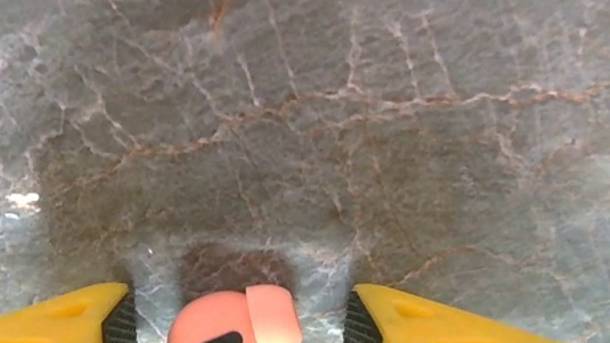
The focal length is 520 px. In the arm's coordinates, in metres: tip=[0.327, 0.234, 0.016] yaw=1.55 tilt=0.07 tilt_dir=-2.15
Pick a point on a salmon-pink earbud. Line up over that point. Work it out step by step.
Salmon-pink earbud: at (223, 342)
Where the gripper would land: (241, 306)
Offset right in the image: about -0.002 m
Offset up in the image: about 0.004 m
Image right, in the arm's axes = (cos(yaw), sin(yaw)) = (cos(1.55), sin(1.55)) = (0.021, 1.000)
Image up, in the arm's axes = (-sin(yaw), cos(yaw)) = (-1.000, 0.021)
Move = offset right * image right + offset up * image up = -0.002 * (0.021, 1.000) + 0.004 * (-1.000, 0.021) = (-0.004, -0.002) m
Target = tip + move = (0.327, 0.234) + (-0.004, -0.002) = (0.323, 0.232) m
Length of the move = sqrt((-0.004)^2 + (-0.002)^2) = 0.004 m
Lined up already (within 0.02 m)? 0.004 < 0.02, so yes
